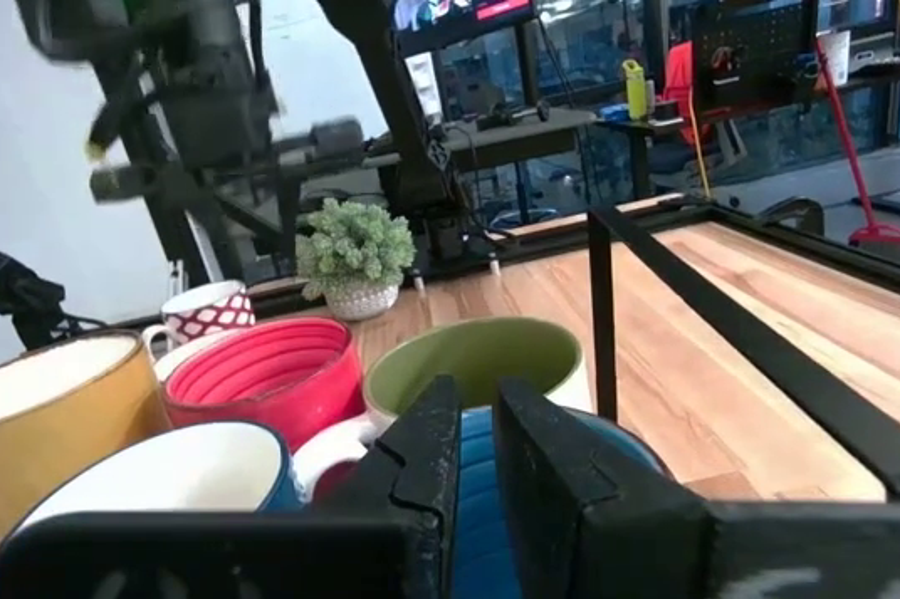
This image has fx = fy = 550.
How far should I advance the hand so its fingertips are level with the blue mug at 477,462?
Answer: 5.0 cm
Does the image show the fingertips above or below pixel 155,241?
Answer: Below
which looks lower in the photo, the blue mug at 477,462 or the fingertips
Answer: The blue mug at 477,462
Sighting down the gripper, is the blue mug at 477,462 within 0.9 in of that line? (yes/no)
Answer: No
